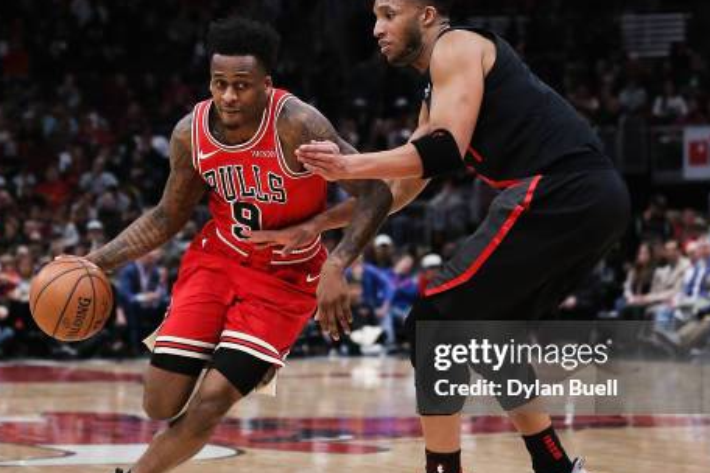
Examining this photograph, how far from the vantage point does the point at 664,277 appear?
1733cm

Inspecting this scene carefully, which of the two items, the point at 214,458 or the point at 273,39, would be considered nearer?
the point at 273,39

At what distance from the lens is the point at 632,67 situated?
25486 mm

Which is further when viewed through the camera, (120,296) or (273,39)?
(120,296)

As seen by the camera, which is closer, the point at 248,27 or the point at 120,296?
the point at 248,27

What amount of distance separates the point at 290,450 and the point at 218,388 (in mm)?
2818

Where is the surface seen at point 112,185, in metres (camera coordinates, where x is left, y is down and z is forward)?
(3.52, -0.74, 22.27)

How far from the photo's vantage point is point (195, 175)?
6.00 metres

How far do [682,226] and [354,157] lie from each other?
14.7 meters

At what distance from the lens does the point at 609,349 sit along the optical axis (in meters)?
16.3

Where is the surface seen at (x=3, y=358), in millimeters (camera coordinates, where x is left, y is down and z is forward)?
(4030, 1402, 17541)

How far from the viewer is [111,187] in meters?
22.1

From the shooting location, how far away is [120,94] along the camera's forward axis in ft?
87.4

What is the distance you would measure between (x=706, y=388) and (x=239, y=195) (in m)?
8.67

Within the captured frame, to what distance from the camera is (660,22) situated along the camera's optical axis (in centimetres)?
2727

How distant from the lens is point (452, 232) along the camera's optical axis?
21184 mm

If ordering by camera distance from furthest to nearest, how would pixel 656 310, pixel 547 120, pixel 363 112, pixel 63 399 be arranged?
pixel 363 112 → pixel 656 310 → pixel 63 399 → pixel 547 120

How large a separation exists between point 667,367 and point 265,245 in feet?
33.6

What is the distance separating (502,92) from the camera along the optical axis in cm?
540

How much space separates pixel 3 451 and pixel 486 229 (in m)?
3.83

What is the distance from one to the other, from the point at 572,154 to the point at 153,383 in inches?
68.9

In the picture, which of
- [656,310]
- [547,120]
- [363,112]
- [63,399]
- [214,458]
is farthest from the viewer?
[363,112]

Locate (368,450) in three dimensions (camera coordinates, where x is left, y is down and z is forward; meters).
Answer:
(-0.07, 1.18, 8.42)
